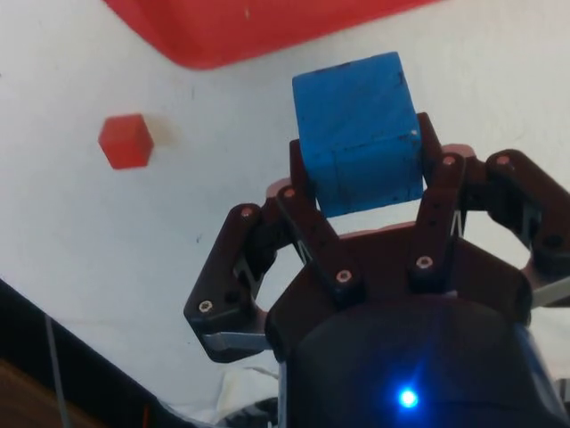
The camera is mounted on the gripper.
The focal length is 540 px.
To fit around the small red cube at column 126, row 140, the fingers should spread 41 millimeters.
